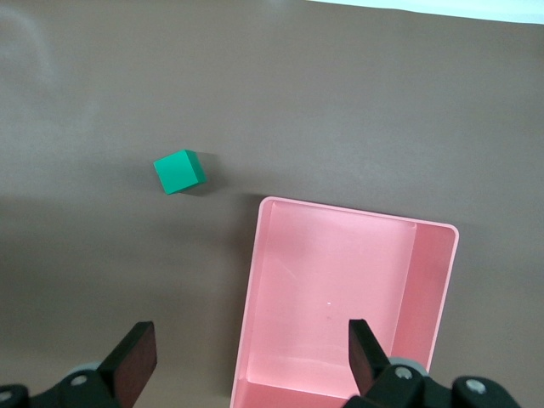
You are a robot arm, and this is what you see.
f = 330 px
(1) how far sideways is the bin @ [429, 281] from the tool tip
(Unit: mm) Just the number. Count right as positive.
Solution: 221
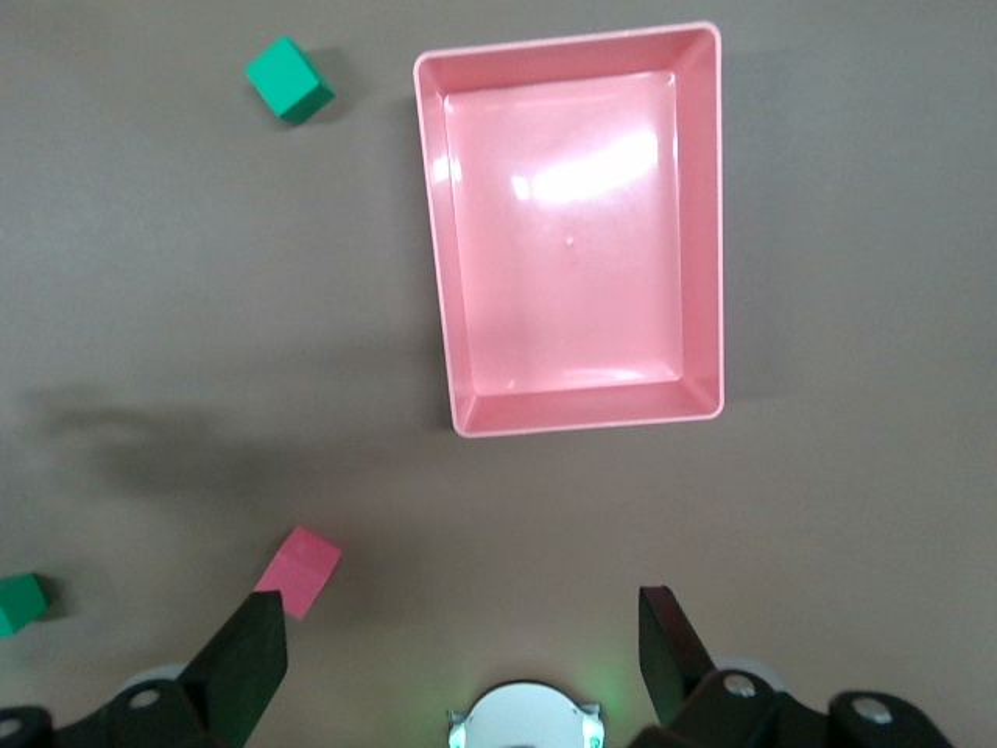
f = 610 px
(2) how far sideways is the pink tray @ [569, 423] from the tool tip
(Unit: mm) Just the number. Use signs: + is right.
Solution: 76
